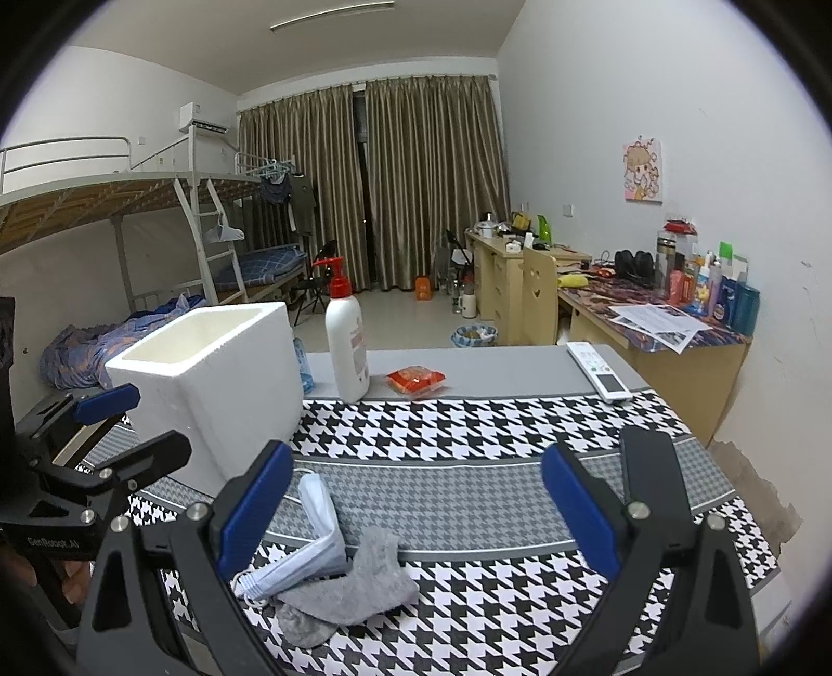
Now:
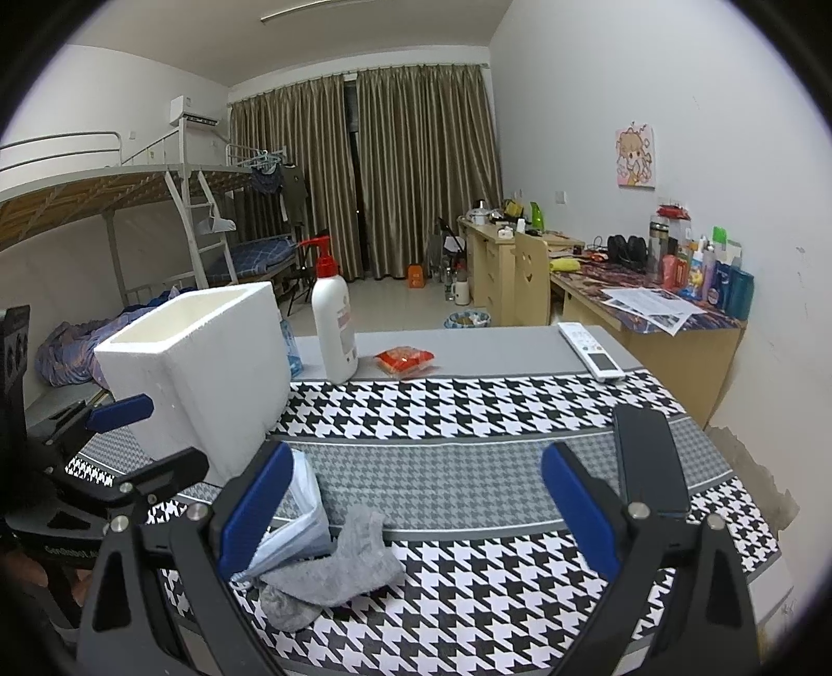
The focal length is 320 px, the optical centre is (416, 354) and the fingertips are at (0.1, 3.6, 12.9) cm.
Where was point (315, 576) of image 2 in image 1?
[332, 595]
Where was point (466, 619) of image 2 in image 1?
[476, 636]
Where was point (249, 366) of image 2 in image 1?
[263, 387]
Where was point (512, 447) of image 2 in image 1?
[523, 470]
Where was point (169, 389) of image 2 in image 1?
[184, 410]
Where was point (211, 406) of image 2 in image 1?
[227, 427]
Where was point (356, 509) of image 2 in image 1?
[371, 531]
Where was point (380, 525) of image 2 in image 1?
[395, 547]
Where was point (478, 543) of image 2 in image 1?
[488, 563]
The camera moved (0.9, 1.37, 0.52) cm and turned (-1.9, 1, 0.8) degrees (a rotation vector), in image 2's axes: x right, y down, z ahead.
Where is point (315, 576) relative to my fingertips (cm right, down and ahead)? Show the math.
Same point in image 1: (332, 595)
Lens distortion: too large to triangulate
Estimated depth ≈ 18.0 cm
Right of the camera ≈ -7.2 cm
Down from the camera ≈ 15.9 cm
From the fingertips = (right, down, depth) - fingertips = (-7.2, 15.9, 18.0) - (0.1, 3.6, 12.9) = (-7.3, 12.3, 5.1) cm
Between the fingers? no
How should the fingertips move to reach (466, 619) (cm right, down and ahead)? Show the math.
Same point in image 1: (476, 636)
Lens distortion: too large to triangulate
Estimated depth ≈ 15.7 cm
Right of the camera ≈ 3.3 cm
Down from the camera ≈ 17.7 cm
From the fingertips = (right, down, depth) - fingertips = (3.3, 17.7, 15.7) - (0.1, 3.6, 12.9) = (3.2, 14.1, 2.8) cm
Between the fingers? no
